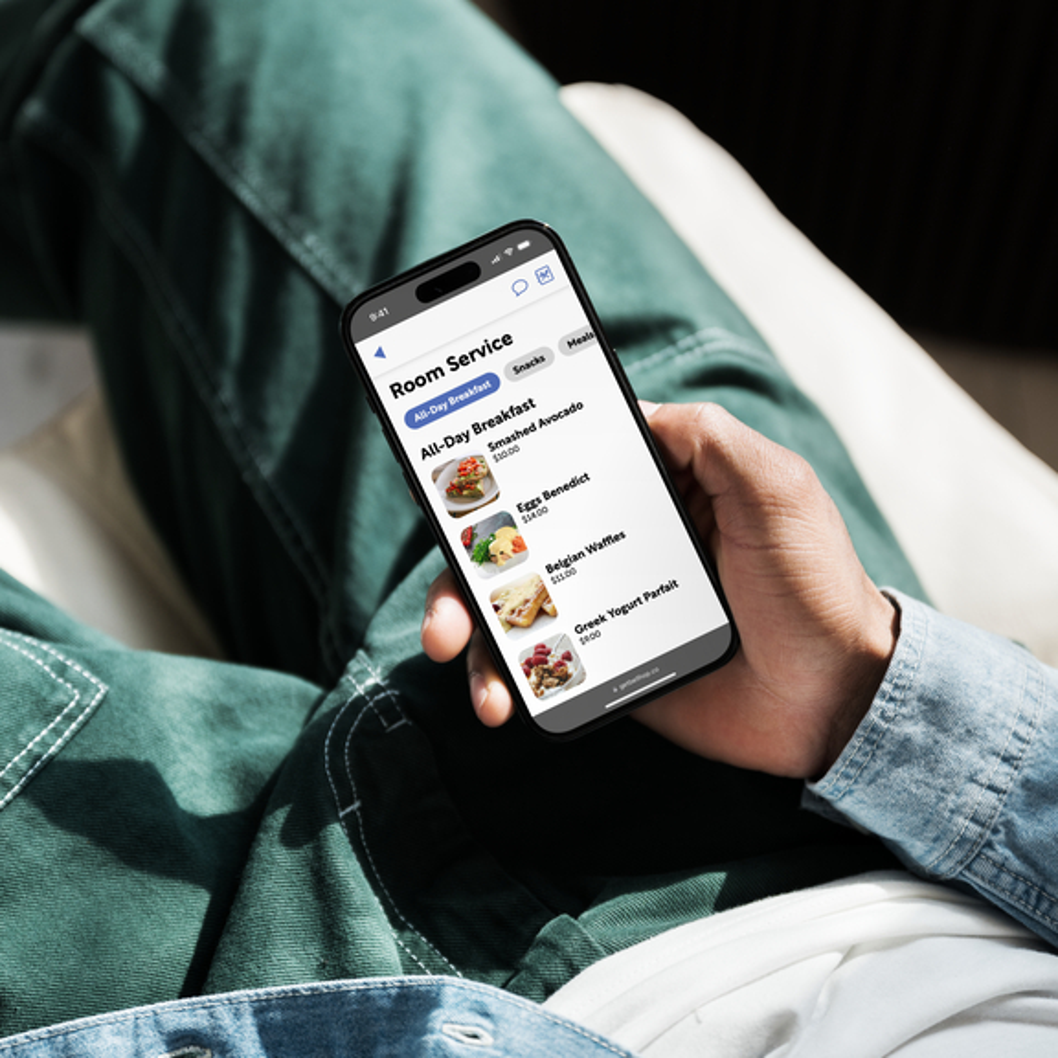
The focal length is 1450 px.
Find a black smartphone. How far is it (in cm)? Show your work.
Location: (540, 478)
Endpoints: (438, 258), (643, 702)
Size in the image = √((643 − 438)² + (702 − 258)²) = 489 px
True size ≈ 14.0 cm
Distance = focal length × true size ÷ size in the image = 1450 × 14.0 ÷ 489 = 41.5 cm
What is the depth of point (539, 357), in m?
0.412
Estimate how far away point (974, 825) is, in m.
0.401
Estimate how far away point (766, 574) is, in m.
0.406
